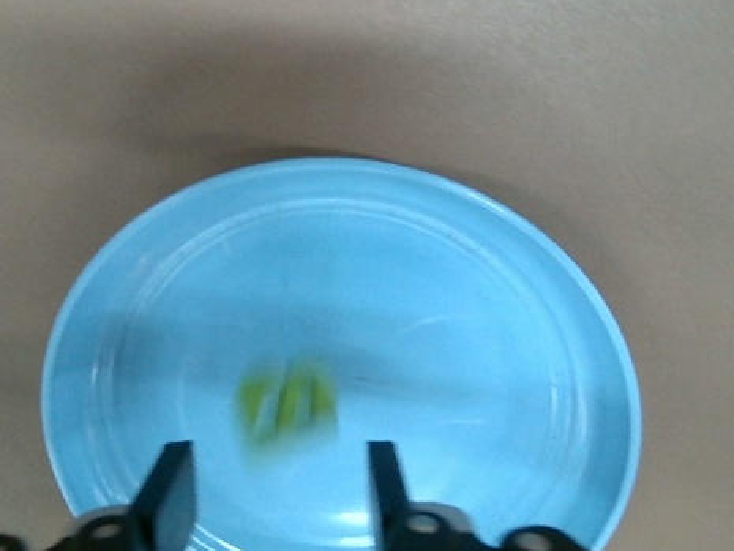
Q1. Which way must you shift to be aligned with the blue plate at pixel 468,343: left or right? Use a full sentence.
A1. Relative to the gripper, the blue plate at pixel 468,343 is on the right.

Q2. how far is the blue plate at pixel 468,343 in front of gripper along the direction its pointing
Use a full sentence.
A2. The remaining forward travel before the fingers are even with the blue plate at pixel 468,343 is 1.8 in.

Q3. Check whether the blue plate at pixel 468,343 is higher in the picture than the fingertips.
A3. Yes.

